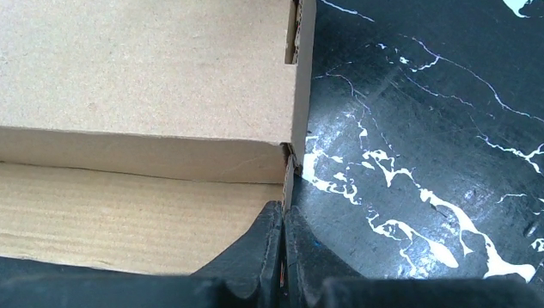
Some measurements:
How far does the camera sit from point (x=506, y=43)? Roughly is fine. Reply in plain English.
Answer: Point (x=506, y=43) sits about 18 cm away.
Figure out whether point (x=159, y=3) or point (x=284, y=229) is nearer the camera. Reply in plain English.
Answer: Point (x=284, y=229) is nearer.
Judge whether point (x=342, y=155) lies more than 8 cm away from the camera.
Answer: Yes
From the camera, how far is point (x=58, y=148)? Roughly is fine. Reply in plain English.
Answer: Its depth is about 16 cm.
